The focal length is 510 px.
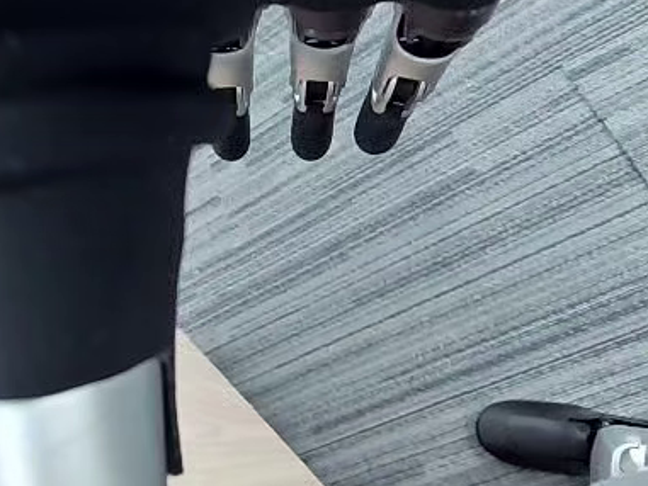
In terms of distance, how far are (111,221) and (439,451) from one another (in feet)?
2.002

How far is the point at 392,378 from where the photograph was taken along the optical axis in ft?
2.110

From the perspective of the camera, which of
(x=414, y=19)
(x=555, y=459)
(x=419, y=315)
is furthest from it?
(x=419, y=315)

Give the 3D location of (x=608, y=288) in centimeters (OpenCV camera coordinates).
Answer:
(29.5, 4.9, 59.6)

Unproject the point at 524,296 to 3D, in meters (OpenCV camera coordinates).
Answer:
(0.223, 0.062, 0.622)

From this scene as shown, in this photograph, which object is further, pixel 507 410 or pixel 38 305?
pixel 507 410

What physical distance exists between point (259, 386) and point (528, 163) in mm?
443

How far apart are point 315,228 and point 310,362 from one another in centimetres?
19.2

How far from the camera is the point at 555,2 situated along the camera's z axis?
719 mm

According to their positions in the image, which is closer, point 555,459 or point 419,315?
point 555,459

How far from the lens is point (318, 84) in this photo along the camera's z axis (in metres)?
0.165

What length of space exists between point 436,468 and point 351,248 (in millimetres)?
289

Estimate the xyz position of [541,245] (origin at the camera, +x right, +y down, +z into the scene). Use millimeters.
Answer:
(243, 4, 633)

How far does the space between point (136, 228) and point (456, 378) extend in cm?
60.4

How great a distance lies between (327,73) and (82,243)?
11.7 centimetres

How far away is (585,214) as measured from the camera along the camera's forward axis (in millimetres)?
627

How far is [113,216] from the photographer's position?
0.059 meters

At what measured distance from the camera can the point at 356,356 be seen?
66.6cm

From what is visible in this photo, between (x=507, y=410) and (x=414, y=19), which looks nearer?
(x=414, y=19)

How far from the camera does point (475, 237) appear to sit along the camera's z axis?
0.663 metres

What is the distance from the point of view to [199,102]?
63 millimetres

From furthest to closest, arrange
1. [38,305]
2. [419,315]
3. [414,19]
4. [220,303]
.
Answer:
[220,303]
[419,315]
[414,19]
[38,305]

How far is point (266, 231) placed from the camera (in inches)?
30.59
